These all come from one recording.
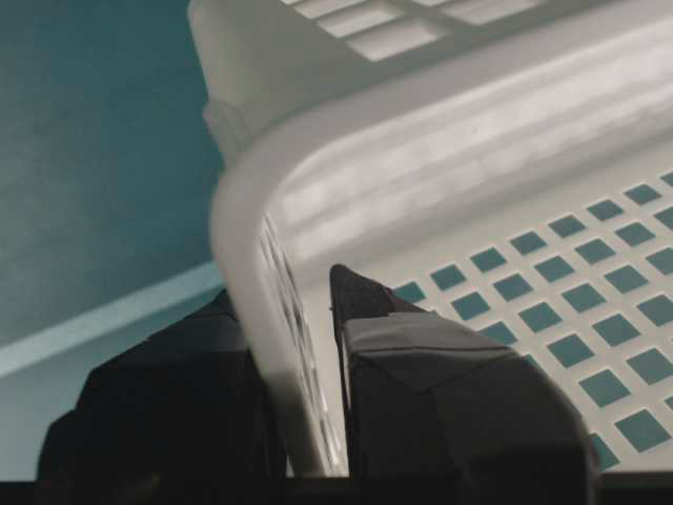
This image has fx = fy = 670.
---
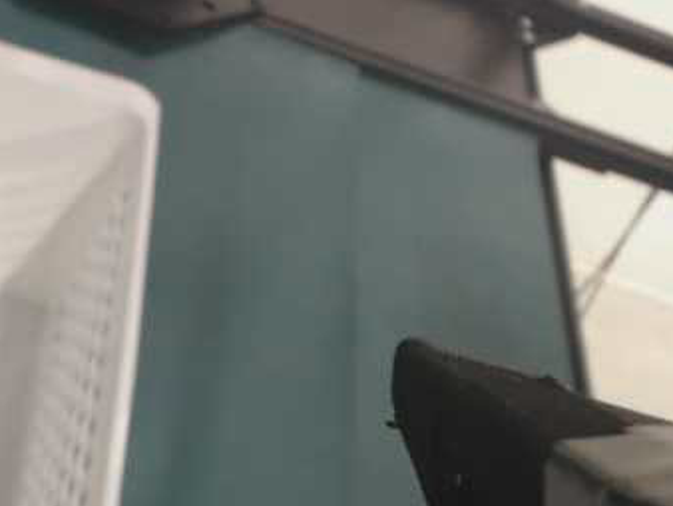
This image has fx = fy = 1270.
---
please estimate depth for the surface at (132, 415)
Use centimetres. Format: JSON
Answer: {"result_cm": 53.1}
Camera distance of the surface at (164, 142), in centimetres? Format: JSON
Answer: {"result_cm": 65.7}
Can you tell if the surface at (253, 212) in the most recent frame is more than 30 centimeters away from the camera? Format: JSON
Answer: {"result": true}
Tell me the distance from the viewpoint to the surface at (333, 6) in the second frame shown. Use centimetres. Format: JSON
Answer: {"result_cm": 77.3}
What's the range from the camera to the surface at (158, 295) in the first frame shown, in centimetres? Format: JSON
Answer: {"result_cm": 29.1}
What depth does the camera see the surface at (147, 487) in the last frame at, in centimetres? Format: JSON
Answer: {"result_cm": 51.0}
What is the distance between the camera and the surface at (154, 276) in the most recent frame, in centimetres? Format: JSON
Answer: {"result_cm": 59.2}
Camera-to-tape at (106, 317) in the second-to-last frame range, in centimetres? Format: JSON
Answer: {"result_cm": 28.8}
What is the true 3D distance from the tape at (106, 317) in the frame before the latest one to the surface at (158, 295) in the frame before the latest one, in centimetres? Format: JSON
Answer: {"result_cm": 2.4}
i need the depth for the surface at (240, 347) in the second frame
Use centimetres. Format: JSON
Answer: {"result_cm": 58.7}
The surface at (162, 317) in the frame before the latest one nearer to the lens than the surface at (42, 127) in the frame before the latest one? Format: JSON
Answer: {"result": false}
